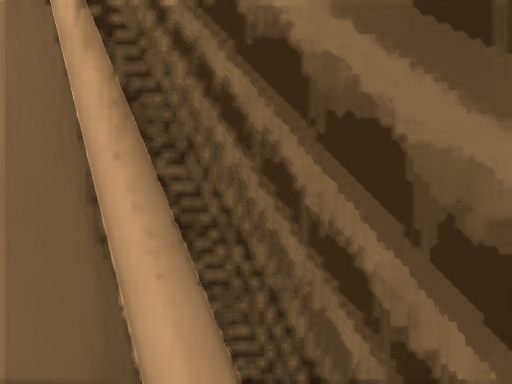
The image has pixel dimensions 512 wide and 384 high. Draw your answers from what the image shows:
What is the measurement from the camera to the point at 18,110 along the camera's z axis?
0.212 m

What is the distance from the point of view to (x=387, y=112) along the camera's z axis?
70mm

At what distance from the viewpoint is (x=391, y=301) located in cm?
8.7

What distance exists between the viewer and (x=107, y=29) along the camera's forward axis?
2.074 ft

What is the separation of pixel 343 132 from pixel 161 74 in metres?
0.220

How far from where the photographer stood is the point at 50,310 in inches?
6.05

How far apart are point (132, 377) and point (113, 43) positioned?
45.8 centimetres

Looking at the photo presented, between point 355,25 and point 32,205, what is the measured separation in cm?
15.6

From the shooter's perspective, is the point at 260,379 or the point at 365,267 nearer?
the point at 365,267

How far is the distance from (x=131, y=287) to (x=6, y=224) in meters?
0.326

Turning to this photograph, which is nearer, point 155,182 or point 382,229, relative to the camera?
point 382,229

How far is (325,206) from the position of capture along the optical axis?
103 mm

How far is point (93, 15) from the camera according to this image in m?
0.908

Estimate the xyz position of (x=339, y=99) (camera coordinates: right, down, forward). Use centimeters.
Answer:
(1.6, -1.8, 8.2)

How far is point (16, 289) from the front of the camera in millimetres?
124

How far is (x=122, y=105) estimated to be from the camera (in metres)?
0.695

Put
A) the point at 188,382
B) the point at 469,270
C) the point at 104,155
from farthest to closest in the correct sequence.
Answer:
the point at 104,155, the point at 188,382, the point at 469,270

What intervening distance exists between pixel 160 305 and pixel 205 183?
225mm

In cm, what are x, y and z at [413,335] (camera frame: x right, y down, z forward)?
(3.0, 2.8, 8.3)

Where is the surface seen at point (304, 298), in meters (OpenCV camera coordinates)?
(0.016, 0.034, 0.139)

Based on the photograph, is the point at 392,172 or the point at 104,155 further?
the point at 104,155

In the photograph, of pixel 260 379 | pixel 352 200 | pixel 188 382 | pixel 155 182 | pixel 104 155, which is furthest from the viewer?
pixel 104 155

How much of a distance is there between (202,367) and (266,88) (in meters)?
0.327
